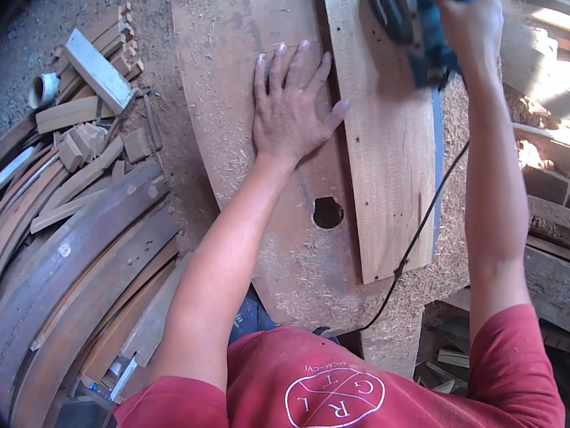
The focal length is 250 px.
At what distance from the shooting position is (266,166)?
0.351 metres

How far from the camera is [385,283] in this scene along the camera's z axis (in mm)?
538

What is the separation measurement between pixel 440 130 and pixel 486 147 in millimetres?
187

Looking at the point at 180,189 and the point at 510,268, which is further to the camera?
the point at 180,189

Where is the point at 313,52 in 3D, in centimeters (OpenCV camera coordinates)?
(3.3, -25.8, 34.5)

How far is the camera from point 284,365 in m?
0.275

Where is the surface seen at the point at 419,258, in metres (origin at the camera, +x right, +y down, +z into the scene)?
(0.287, 0.098, 0.485)

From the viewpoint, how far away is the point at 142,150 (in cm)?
101.2

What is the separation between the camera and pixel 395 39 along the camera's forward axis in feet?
0.926

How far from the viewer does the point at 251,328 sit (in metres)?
0.518

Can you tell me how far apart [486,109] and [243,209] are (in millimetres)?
314

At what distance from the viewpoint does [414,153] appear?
38.8 cm

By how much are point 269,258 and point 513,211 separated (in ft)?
1.371

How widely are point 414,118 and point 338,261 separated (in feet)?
1.023

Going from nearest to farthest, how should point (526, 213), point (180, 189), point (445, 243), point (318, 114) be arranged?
1. point (526, 213)
2. point (318, 114)
3. point (445, 243)
4. point (180, 189)

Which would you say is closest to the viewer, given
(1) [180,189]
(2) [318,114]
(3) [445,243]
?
(2) [318,114]

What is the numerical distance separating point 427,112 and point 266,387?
1.540 feet

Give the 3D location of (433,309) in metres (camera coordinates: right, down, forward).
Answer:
(0.802, 0.536, 1.156)

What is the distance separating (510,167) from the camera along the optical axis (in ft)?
0.634

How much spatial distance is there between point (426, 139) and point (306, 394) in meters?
0.428

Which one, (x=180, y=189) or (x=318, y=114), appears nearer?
(x=318, y=114)

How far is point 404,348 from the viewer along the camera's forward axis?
0.681 m

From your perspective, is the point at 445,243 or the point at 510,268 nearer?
the point at 510,268
